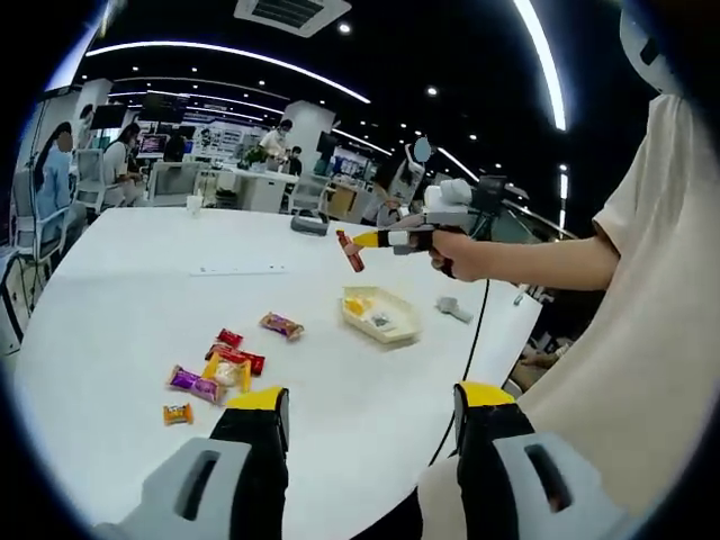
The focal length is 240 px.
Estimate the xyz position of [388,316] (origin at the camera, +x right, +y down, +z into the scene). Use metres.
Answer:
(0.052, 0.099, 0.591)

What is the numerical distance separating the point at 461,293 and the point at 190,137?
6387 mm

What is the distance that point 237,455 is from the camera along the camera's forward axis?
50mm

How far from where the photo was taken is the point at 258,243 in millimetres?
730

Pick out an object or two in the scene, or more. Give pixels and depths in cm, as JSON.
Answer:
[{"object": "container", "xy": [380, 314], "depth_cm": 58.6}]

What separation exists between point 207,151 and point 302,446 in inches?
250.78

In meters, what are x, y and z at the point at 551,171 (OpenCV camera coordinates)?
(3.744, -2.147, 3.416)

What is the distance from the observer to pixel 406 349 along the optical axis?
499 mm

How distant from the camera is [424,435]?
11.90 inches

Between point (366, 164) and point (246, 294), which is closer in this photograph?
point (246, 294)

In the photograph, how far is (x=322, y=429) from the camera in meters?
0.269

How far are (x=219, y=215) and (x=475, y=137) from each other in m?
4.934

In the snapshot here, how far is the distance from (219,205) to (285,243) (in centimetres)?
303.5

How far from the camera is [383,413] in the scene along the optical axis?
32.6 cm

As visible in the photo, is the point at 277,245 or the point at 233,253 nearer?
the point at 233,253

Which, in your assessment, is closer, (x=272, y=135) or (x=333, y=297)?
(x=333, y=297)

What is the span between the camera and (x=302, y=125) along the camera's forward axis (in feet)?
15.488

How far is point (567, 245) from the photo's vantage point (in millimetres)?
255
